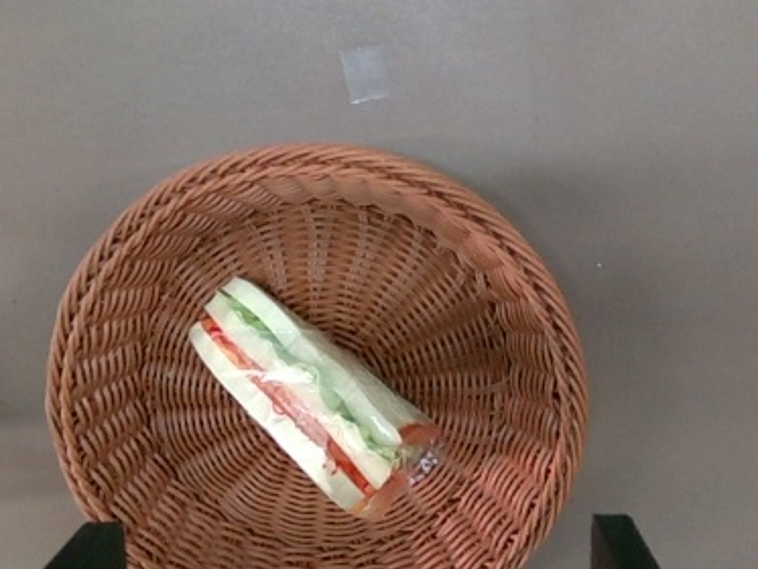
What sign is the basket @ (x=143, y=334)'s horizontal offset from centre if leftward counts as positive, positive or negative?
Positive
Where would you grab the basket @ (x=143, y=334), its left or right side, to pull it out toward the nearest side edge of the image?
Left
